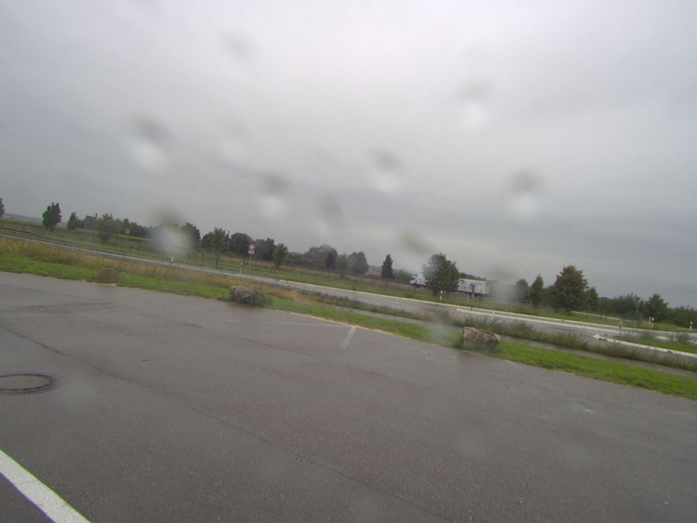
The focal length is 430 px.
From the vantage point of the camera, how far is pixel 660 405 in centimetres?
667

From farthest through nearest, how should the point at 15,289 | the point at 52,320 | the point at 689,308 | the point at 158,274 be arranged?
the point at 689,308
the point at 158,274
the point at 15,289
the point at 52,320

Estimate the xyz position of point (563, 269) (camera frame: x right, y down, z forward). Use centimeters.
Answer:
(2500, 94, 5034)

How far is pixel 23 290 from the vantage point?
985 centimetres

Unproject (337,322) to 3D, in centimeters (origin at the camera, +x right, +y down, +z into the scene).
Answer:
(-28, 154, 1122)

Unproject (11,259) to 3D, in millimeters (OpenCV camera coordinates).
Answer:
(-11255, -55, 14194)

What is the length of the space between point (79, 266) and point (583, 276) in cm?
4914

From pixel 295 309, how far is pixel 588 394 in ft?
25.6

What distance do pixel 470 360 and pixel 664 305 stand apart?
88.2 metres

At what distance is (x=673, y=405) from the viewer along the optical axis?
669cm

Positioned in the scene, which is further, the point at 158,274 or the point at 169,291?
the point at 158,274

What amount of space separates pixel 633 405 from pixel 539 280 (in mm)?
60890

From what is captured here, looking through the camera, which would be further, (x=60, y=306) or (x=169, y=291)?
(x=169, y=291)

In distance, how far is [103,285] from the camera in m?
12.6

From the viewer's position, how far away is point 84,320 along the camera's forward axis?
295 inches

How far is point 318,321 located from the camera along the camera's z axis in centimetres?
1080

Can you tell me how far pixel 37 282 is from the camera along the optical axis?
1142 cm

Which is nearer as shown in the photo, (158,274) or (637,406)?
(637,406)

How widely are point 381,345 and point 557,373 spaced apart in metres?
3.34

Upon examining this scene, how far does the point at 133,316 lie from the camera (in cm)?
858

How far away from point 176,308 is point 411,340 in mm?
5590

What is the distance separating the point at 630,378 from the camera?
8.40 metres

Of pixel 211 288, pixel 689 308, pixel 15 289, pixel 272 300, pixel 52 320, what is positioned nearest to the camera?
pixel 52 320
